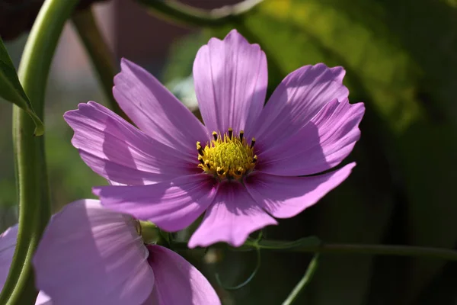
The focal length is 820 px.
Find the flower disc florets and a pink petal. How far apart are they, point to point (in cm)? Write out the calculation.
Flower disc florets: at (227, 155), depth ≈ 22.5 cm
Pink petal: at (123, 149), depth ≈ 19.5 cm
Gap across the image ≈ 2.5 cm
Depth gap = 22.5 − 19.5 = 3.0 cm
Straight-line distance = √(gap across the image² + depth gap²) = √(2.5² + 3.0²) = 3.9 cm
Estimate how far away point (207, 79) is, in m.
0.215
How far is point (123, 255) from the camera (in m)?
0.183
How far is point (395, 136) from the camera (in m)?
0.318
